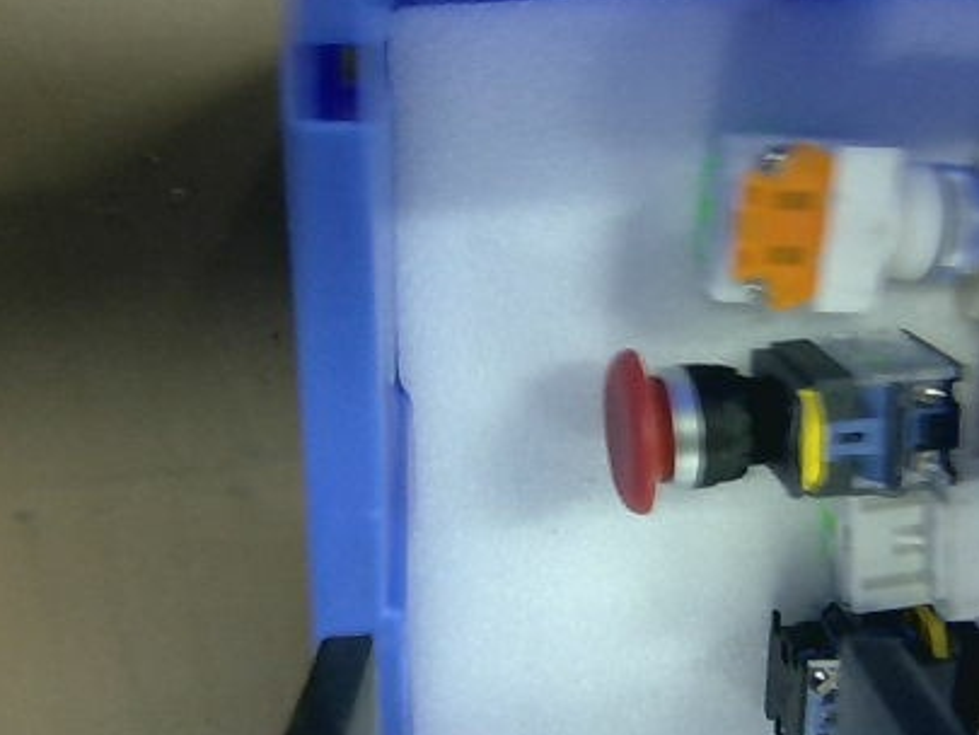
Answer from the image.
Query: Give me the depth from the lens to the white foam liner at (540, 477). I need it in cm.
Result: 30.0 cm
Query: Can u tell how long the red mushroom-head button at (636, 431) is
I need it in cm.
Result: 3.7 cm
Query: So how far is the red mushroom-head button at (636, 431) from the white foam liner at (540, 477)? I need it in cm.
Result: 5.3 cm
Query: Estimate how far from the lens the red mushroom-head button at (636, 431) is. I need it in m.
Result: 0.254 m
